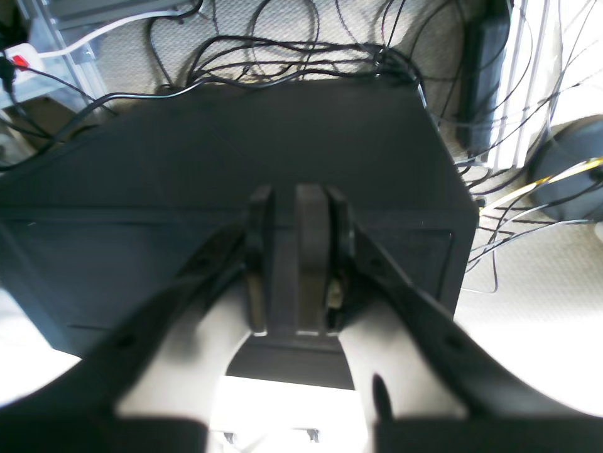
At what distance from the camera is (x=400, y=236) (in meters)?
0.25

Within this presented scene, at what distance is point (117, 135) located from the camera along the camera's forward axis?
42.3 cm

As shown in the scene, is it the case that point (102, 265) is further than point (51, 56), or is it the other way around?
point (51, 56)

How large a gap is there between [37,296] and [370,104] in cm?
45.1

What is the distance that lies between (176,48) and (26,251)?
1.660 ft

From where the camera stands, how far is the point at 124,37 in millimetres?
669

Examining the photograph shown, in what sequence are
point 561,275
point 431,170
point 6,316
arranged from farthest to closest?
point 561,275 > point 6,316 > point 431,170

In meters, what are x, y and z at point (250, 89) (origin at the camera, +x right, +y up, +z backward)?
(-0.086, 0.229, -0.572)

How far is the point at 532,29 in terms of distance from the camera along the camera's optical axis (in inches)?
20.59

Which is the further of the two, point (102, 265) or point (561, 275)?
point (561, 275)

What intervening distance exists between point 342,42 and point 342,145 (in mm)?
379

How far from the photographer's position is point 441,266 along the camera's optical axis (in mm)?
252

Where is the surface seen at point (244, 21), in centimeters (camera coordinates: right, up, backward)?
(-10.5, 37.5, -62.3)

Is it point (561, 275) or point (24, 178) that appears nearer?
point (24, 178)

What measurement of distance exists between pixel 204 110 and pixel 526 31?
0.50 meters

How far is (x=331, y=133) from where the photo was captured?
365 mm

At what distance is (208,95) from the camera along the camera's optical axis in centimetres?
55.6

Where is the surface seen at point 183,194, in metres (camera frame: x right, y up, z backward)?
(-0.097, 0.026, -0.279)

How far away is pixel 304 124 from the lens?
0.40 m

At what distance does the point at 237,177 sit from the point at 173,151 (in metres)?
0.10

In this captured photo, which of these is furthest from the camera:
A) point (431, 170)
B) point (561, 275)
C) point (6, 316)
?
point (561, 275)

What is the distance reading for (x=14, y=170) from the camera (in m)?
0.36

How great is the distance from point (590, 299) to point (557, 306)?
6.4cm
